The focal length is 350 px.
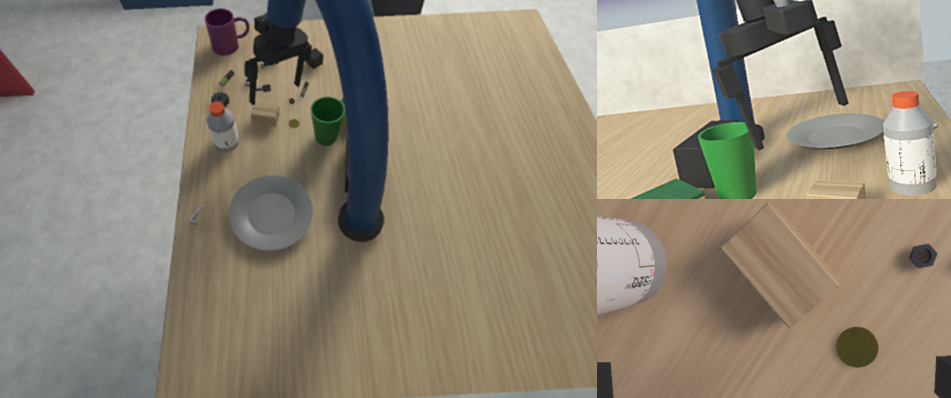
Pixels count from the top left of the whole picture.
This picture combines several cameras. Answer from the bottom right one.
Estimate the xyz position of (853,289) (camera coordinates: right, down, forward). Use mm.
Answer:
(49, -5, 211)

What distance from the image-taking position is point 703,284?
229 millimetres

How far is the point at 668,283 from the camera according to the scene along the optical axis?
0.233 m

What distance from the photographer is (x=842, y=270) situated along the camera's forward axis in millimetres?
211

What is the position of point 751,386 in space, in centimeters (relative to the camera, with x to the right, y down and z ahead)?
(-1.5, 5.9, 23.3)

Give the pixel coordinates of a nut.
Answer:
[930, 258]

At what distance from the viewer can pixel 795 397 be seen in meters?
0.228

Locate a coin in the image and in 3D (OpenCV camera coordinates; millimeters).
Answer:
[856, 347], at (52, 30, 214)

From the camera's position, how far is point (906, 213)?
0.652ft

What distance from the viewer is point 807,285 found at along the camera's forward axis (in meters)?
0.183

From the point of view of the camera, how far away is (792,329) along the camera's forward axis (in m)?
0.222

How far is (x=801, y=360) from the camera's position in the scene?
0.224m

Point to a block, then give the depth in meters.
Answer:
[780, 264], 0.184 meters
